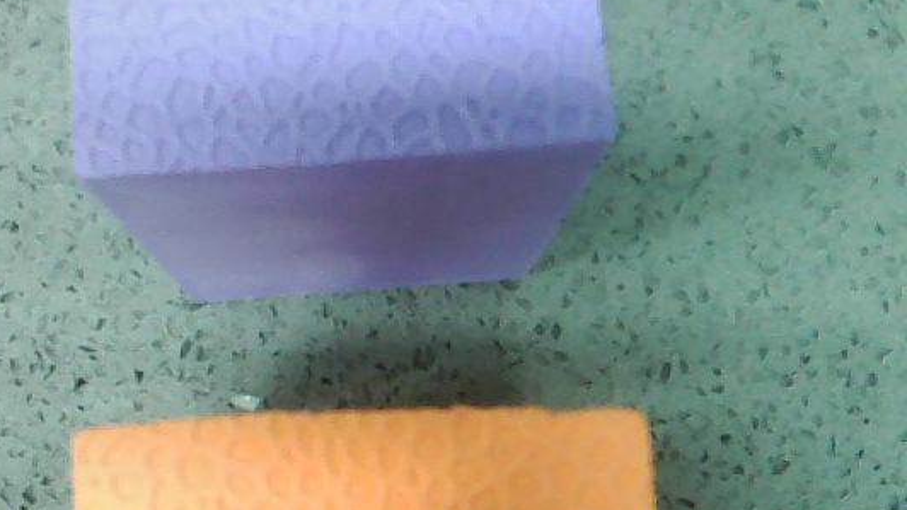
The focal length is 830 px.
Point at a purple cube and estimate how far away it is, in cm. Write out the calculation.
Position in the image: (290, 139)
Edge pixels: (75, 142), (609, 142)
Span in pixels = 609 − 75 = 534 px
Physical span ≈ 5.9 cm
Depth = focal length × physical span / span in pixels = 830 × 5.9 / 534 = 9.2 cm
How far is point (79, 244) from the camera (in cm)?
15.3
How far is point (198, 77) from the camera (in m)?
0.095
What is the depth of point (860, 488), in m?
0.141
